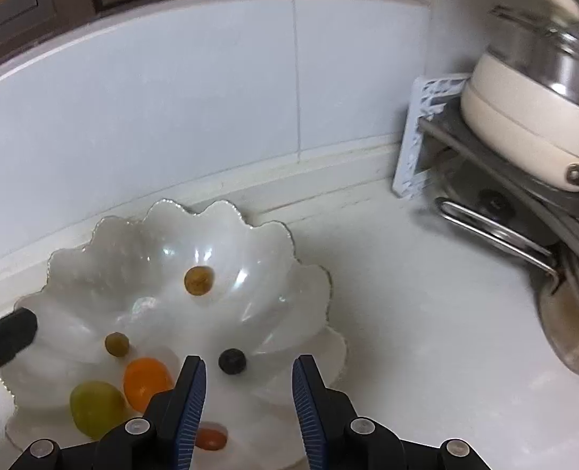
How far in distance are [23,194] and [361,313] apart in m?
0.360

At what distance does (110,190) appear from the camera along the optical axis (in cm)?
30.3

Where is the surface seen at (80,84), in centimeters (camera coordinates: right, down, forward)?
(-17.3, -13.9, 22.1)

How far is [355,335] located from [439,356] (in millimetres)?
85

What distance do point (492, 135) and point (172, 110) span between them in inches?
11.91

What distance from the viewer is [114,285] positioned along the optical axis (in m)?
0.289

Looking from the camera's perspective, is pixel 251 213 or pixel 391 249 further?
pixel 251 213

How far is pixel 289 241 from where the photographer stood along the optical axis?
10.76 inches

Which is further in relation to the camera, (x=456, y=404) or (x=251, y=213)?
(x=251, y=213)

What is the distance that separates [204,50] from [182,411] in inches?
11.19

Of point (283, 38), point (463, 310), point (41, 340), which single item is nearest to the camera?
point (41, 340)

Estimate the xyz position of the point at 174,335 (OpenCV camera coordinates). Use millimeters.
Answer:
(-104, 90, 275)

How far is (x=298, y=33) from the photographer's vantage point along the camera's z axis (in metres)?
0.280

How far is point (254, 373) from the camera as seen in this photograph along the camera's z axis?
0.810 feet

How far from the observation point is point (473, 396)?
0.781 ft

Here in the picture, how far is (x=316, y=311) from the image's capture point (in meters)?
0.239

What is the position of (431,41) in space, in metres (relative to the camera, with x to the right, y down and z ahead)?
(0.186, -0.250, 0.337)

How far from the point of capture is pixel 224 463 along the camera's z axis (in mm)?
187

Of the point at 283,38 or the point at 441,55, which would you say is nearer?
the point at 283,38

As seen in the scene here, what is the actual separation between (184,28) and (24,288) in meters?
0.343

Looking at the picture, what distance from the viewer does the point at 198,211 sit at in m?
0.347

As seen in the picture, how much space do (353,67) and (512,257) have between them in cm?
30.1

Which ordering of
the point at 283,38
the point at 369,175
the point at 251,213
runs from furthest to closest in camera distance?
the point at 369,175 > the point at 251,213 > the point at 283,38
